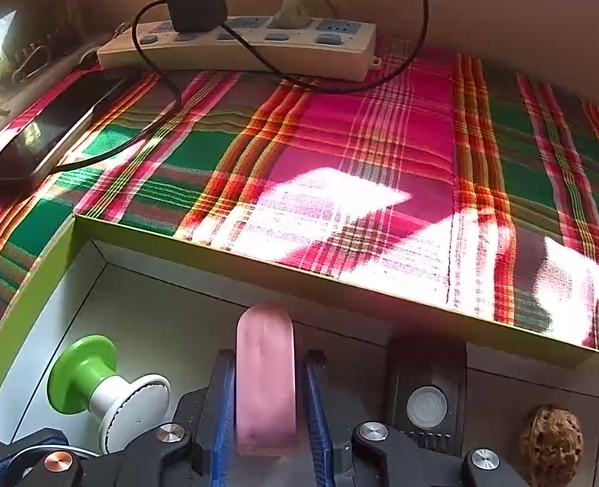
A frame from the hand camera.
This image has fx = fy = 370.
(1) Give me the range from the camera to the surface at (357, 291). Roughly is fine.
Solution: That's 11 cm.
(2) How far apart, point to point, are the surface at (186, 315) and the surface at (357, 291)? Roughly is fine.
Solution: Roughly 7 cm.
(3) Check if the surface at (435, 125) is closer to camera than the surface at (186, 315). True or false?
Solution: False.
